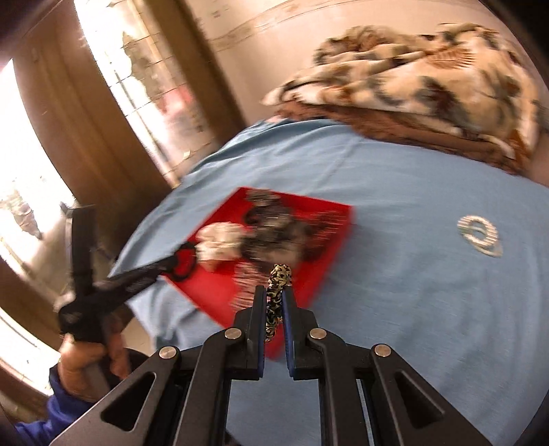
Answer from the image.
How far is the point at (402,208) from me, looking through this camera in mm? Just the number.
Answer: 295
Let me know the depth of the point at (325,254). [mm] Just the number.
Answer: 256
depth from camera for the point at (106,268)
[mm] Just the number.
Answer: 789
